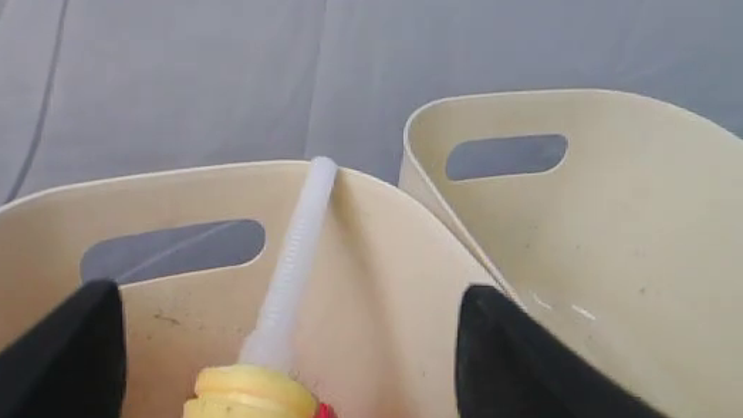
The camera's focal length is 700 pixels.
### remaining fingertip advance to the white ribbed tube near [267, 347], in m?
Around 0.081 m forward.

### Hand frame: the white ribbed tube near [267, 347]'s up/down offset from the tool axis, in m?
Around 0.064 m down, I think.

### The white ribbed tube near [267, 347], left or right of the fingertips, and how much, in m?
Around 0.008 m left.

